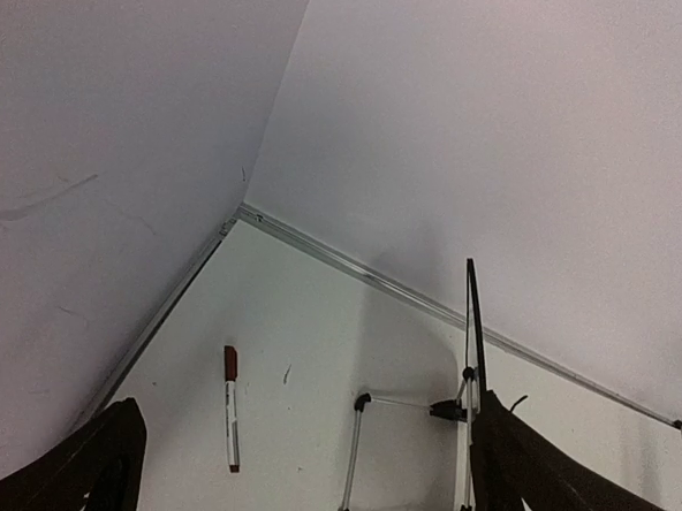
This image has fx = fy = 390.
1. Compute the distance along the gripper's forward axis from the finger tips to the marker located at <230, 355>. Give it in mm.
259 millimeters
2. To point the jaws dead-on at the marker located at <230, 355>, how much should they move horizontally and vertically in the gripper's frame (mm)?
left by 90 millimeters / down by 226 millimeters
